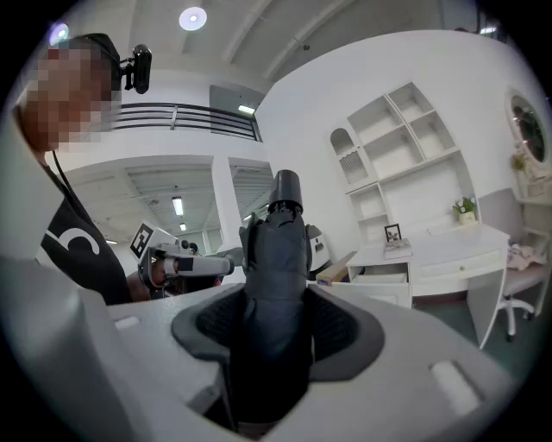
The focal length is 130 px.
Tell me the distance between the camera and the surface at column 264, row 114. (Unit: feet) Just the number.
7.2
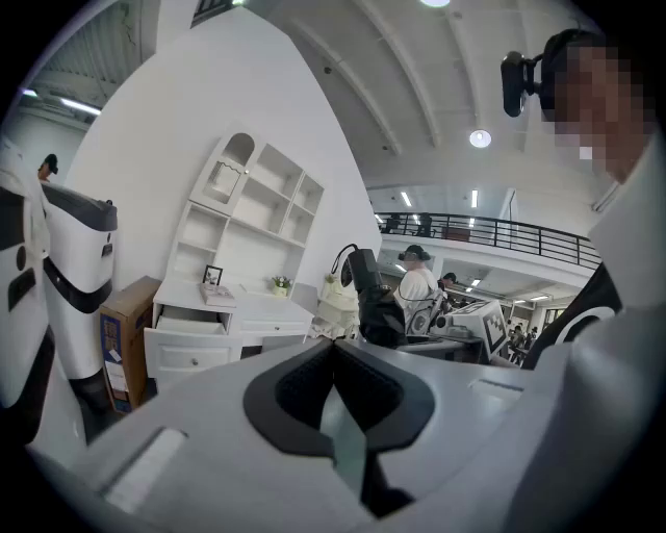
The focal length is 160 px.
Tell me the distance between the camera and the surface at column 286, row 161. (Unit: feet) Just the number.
4.0
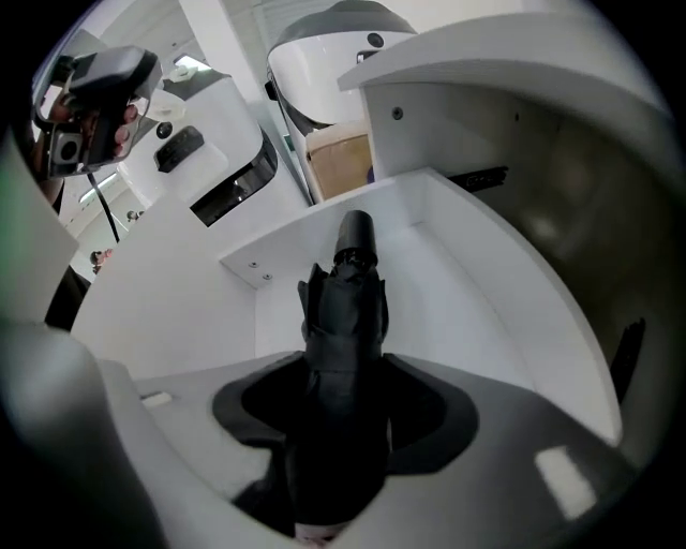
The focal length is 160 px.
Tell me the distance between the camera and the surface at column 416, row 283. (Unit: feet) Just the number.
0.6
